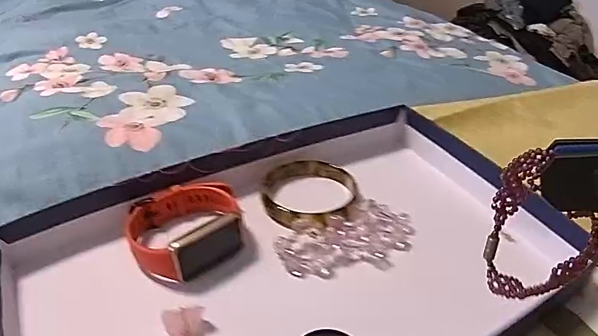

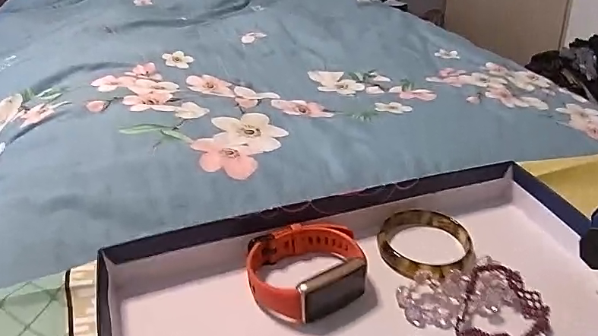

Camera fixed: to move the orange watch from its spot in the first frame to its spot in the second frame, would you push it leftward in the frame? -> No.
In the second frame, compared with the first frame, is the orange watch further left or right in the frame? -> Right.
